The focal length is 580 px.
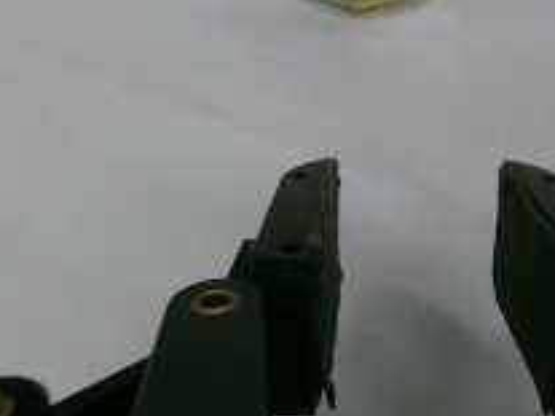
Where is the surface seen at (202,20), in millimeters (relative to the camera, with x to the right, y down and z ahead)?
(-22, -56, 179)

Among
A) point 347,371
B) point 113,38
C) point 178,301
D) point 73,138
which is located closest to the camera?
point 178,301

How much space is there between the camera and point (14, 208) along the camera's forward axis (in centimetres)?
14.5

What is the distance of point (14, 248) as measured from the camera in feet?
0.454

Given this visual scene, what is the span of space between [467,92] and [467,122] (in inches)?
0.43

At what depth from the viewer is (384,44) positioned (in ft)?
0.546

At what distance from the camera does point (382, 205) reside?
0.442 feet

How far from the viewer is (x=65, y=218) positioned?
5.57 inches

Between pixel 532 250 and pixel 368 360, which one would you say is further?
pixel 368 360

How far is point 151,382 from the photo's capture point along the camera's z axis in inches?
2.28

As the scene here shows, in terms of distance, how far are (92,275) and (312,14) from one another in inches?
3.89

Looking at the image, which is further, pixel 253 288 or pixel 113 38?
pixel 113 38

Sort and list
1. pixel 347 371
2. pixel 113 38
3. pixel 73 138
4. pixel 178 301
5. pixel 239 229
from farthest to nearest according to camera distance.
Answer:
1. pixel 113 38
2. pixel 73 138
3. pixel 239 229
4. pixel 347 371
5. pixel 178 301

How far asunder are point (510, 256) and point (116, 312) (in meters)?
0.080

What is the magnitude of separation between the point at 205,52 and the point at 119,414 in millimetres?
124

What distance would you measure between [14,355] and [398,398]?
0.246 ft

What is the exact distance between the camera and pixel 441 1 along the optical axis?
0.577ft

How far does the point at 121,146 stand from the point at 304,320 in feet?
0.312

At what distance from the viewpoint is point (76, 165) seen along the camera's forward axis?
15.1 centimetres

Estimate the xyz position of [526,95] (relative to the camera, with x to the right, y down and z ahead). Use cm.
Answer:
(6.8, -3.1, 15.0)

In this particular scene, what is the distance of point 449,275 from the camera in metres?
0.123

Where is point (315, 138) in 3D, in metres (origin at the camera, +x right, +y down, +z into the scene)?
(0.010, -0.018, 0.149)
